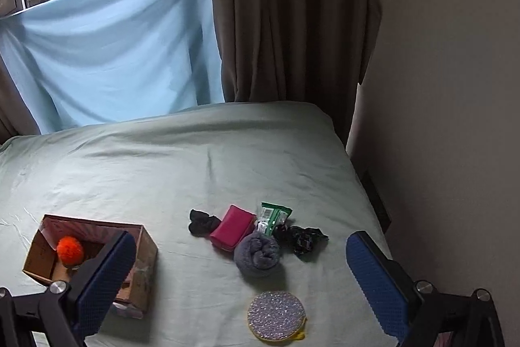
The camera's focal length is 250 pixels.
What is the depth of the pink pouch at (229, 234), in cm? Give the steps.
True span ~ 9.7 cm
Edge pixels: (220, 248), (246, 211)
Span in pixels = sqrt((246 - 220)**2 + (248 - 211)**2) = 45 px
Depth = focal length * true span / span in pixels = 250 * 9.7 / 45 = 53.9 cm
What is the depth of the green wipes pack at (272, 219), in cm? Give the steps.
True span ~ 5.9 cm
Edge pixels: (257, 217), (283, 222)
Span in pixels = sqrt((283 - 257)**2 + (222 - 217)**2) = 26 px
Depth = focal length * true span / span in pixels = 250 * 5.9 / 26 = 56.7 cm
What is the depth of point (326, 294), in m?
0.410
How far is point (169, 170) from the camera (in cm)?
69.8
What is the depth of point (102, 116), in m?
1.116
